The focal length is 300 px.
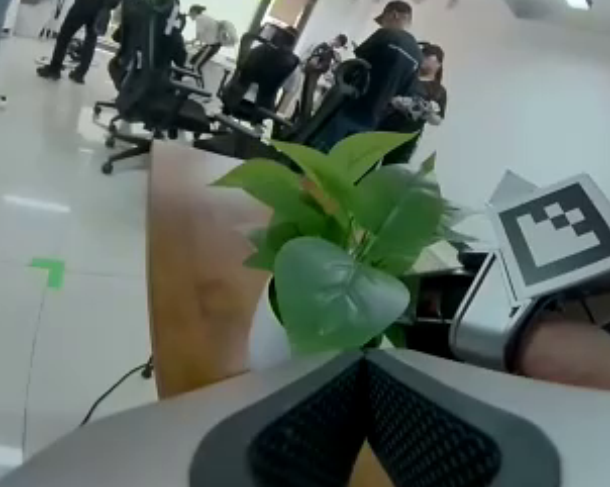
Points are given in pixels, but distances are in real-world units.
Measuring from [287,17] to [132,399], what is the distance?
590.0 cm

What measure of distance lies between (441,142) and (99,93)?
3968mm

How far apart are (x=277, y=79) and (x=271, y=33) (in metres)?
0.39

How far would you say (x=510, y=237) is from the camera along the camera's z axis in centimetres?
14.3

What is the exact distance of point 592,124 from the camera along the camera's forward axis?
6.628 ft

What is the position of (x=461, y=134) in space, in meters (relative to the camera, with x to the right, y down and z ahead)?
(1.903, -1.324, 3.251)

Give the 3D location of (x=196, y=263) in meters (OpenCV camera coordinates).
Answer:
(-0.130, 0.026, 0.372)

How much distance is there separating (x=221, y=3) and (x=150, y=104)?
405.1cm

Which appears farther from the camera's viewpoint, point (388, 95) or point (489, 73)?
point (489, 73)

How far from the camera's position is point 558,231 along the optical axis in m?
0.12

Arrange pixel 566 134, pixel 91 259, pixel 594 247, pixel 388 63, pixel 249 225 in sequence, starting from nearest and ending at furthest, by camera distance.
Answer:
pixel 594 247
pixel 249 225
pixel 91 259
pixel 388 63
pixel 566 134

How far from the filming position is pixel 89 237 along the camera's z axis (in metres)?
1.43

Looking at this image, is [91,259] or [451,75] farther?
[451,75]

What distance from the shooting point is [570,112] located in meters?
2.19

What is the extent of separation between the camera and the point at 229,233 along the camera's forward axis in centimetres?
45.2

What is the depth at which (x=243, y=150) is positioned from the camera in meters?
1.40

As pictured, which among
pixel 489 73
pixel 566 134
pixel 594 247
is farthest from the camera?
pixel 489 73

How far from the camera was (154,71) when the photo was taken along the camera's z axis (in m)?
1.56

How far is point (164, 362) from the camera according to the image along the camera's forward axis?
25.4 centimetres

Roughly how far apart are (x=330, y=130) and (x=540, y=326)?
1966mm

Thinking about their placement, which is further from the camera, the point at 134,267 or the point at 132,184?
the point at 132,184

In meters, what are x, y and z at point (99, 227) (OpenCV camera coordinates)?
(-1.072, -0.055, 1.510)

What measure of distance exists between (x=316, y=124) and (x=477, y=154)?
2647 millimetres
